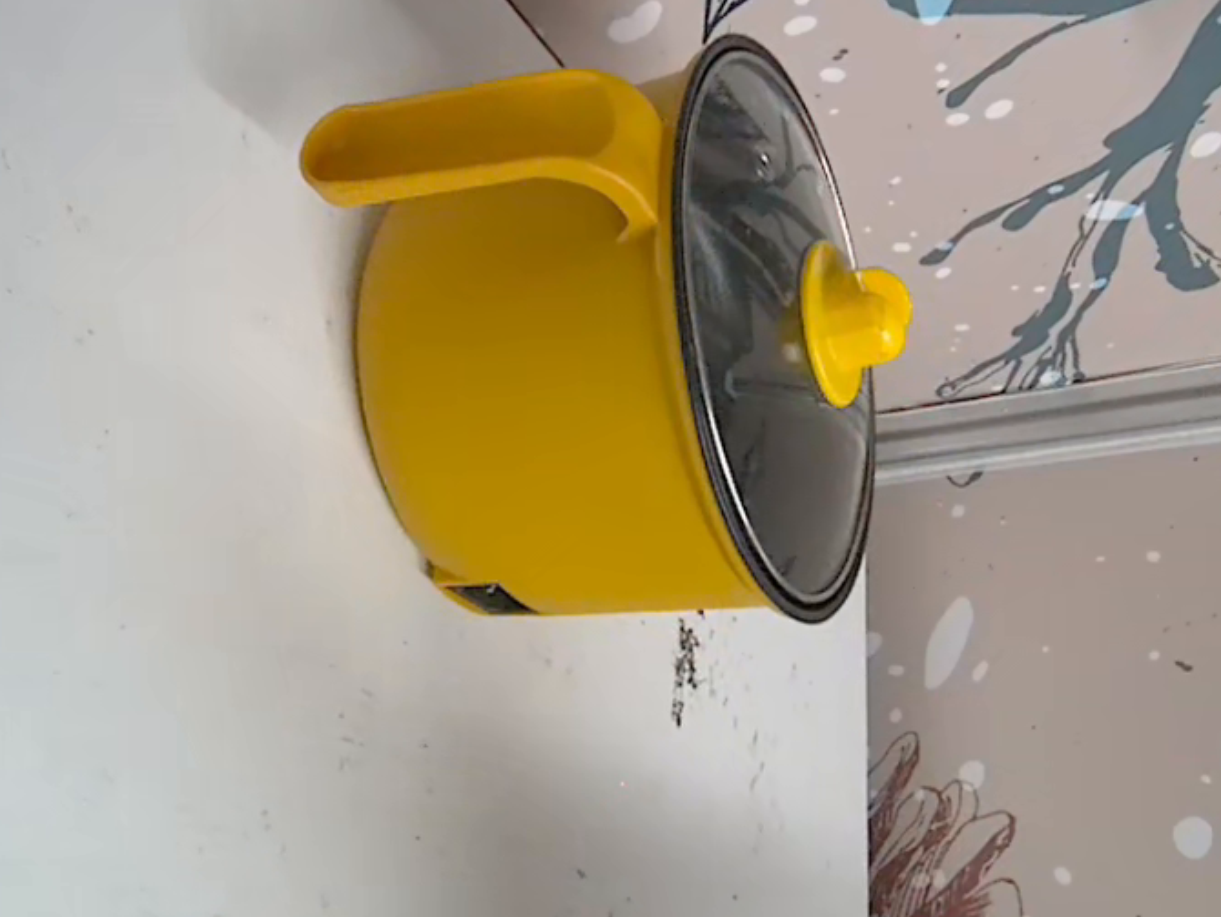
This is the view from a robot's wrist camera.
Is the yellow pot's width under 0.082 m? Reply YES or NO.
NO

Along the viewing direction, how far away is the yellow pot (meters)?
roughly 0.331 m

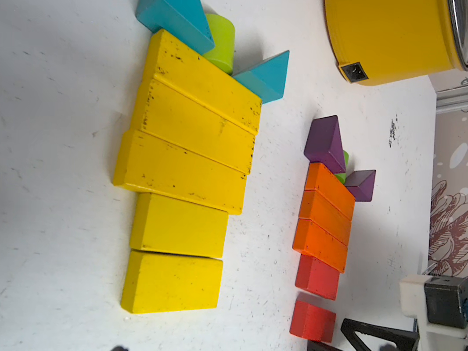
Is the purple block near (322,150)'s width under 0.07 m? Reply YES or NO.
YES

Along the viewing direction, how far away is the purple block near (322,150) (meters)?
roughly 0.292 m

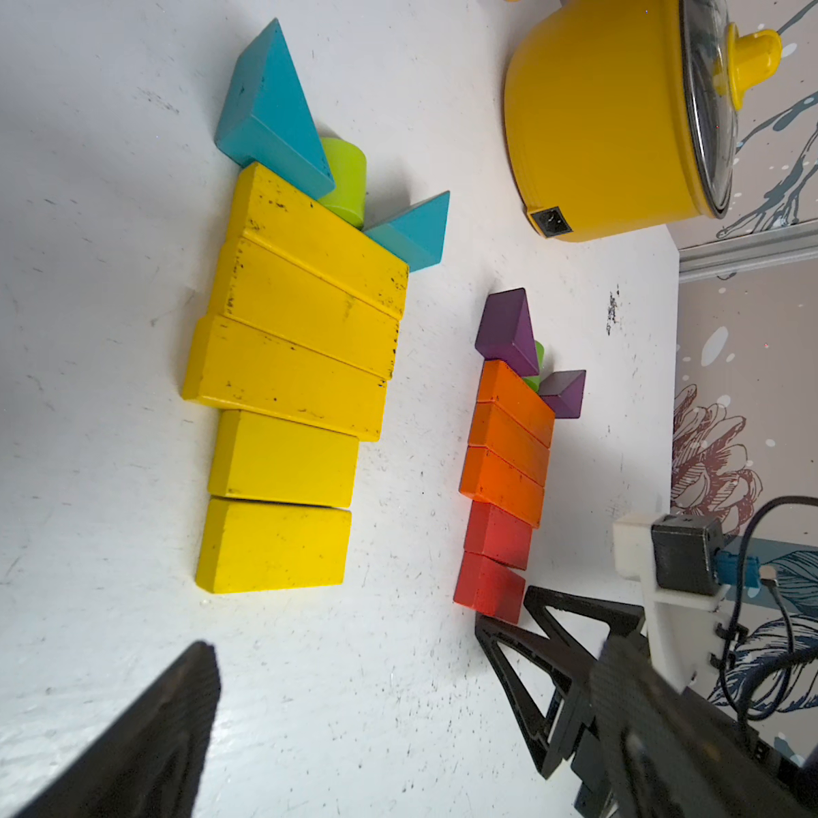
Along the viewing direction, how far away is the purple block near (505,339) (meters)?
roughly 0.297 m

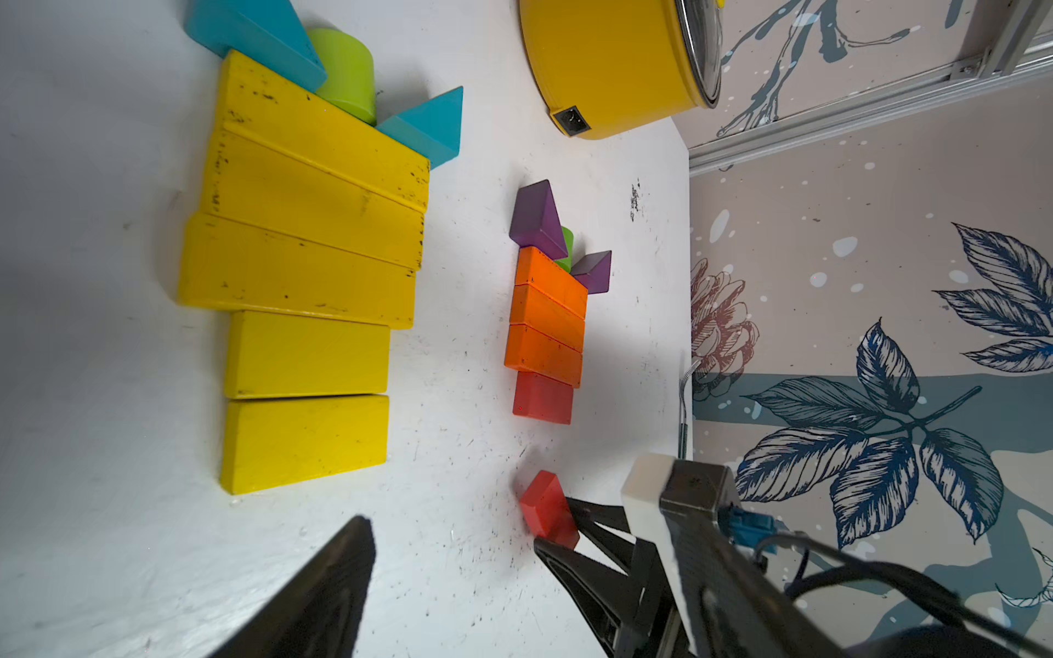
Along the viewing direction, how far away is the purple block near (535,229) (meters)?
roughly 0.266 m

